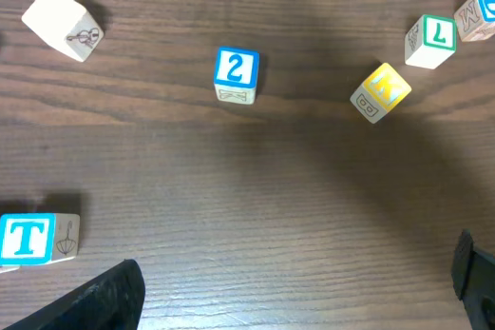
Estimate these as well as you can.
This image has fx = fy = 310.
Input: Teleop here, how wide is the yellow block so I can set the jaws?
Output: I'd put it at 0.030 m.
